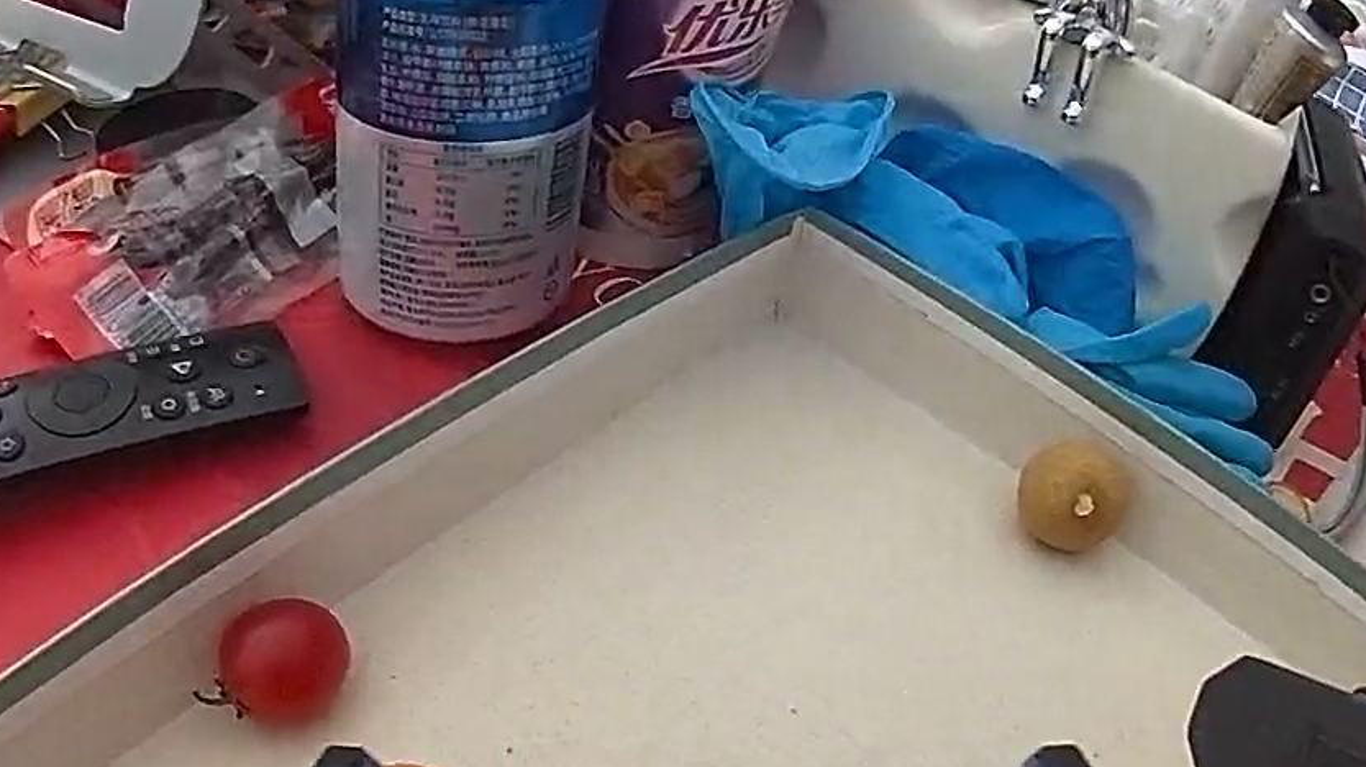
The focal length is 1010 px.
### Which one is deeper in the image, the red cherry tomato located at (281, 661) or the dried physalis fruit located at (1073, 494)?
the dried physalis fruit

